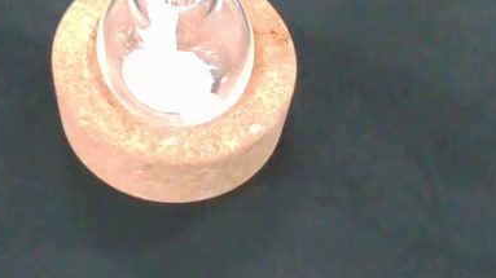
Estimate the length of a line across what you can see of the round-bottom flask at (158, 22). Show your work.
True size ~ 4.6 cm
Edge pixels: (104, 16), (251, 33)
Apparent size = sqrt((251 - 104)**2 + (33 - 16)**2) = 148 px
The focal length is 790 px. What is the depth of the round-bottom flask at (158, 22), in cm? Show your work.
Distance from the camera = focal length * true size / apparent size = 790 * 4.6 / 148 = 24.6 cm
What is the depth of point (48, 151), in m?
0.269
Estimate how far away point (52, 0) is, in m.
0.295
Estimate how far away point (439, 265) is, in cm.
26.7
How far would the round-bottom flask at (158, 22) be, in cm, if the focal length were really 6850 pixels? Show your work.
Distance from the camera = focal length * true size / apparent size = 6850 * 4.6 / 148 = 212.9 cm
